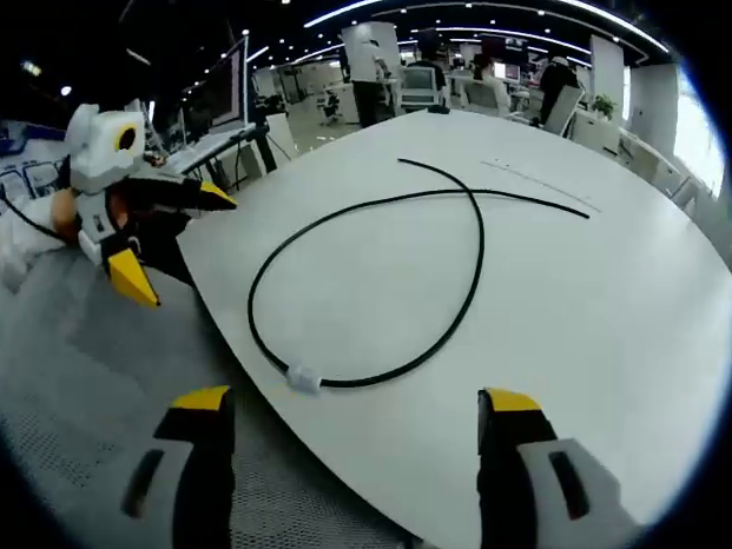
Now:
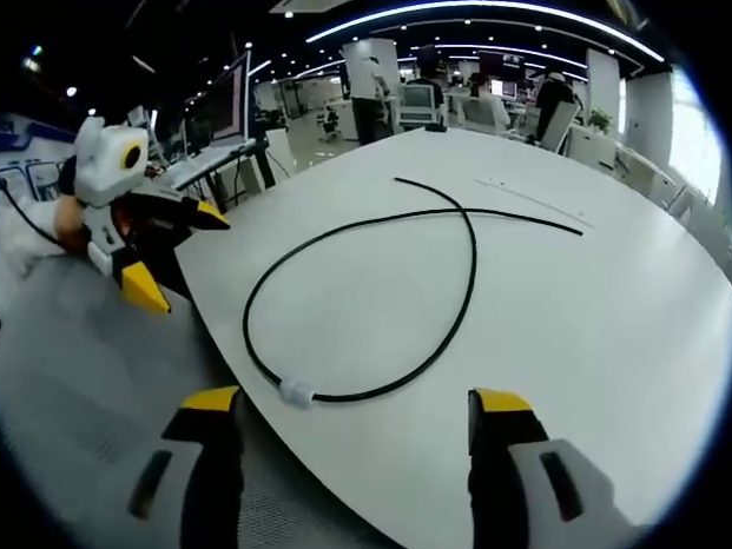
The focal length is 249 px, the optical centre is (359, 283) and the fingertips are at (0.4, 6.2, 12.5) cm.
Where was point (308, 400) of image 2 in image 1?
[316, 386]
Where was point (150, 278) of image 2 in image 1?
[137, 266]
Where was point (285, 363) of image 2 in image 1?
[291, 347]
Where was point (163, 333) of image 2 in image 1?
[162, 325]
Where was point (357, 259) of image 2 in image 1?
[363, 240]
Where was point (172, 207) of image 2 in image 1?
[173, 190]
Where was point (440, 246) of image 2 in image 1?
[445, 229]
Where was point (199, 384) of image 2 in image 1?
[202, 375]
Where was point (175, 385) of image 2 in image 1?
[178, 378]
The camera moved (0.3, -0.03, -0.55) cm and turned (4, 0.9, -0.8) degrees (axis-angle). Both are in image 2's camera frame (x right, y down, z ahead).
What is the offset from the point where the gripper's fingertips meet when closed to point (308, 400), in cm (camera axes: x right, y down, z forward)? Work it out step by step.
In image 1: (316, 386)
Lens distortion: small
Corrected for the turn = (316, 386) rotated by (-4, -0.9, 0.8) degrees = (309, 407)
Parallax in y = 407 - 400 = 7 px, too small to triangulate
Depth by eye ≈ 19.5 cm
Right of the camera ≈ -4.4 cm
Down from the camera ≈ 10.2 cm
From the fingertips = (right, down, depth) - fingertips = (-4.4, 10.2, 19.5) - (0.4, 6.2, 12.5) = (-4.8, 4.0, 7.0) cm
Between the fingers? no
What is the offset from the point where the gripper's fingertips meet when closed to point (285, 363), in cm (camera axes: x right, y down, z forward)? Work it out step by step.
In image 1: (291, 347)
Lens distortion: small
Corrected for the turn = (291, 347) rotated by (-4, -0.9, 0.8) degrees = (284, 365)
Parallax in y = 365 - 363 = 2 px, too small to triangulate
Depth by eye ≈ 23.8 cm
Right of the camera ≈ -7.6 cm
Down from the camera ≈ 8.2 cm
From the fingertips = (right, down, depth) - fingertips = (-7.6, 8.2, 23.8) - (0.4, 6.2, 12.5) = (-8.0, 2.0, 11.3) cm
Between the fingers? no
